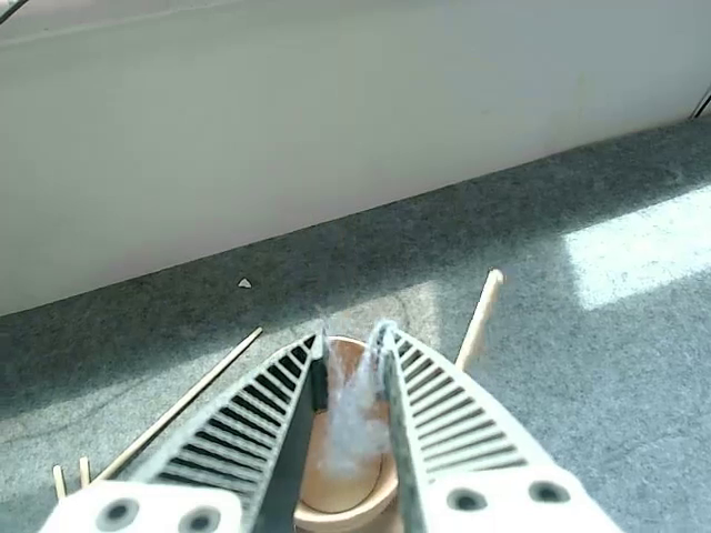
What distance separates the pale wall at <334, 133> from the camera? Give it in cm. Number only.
42.4

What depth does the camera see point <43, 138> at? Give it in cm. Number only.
33.0

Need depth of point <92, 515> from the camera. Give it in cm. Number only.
7.2

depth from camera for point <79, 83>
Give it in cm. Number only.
31.0

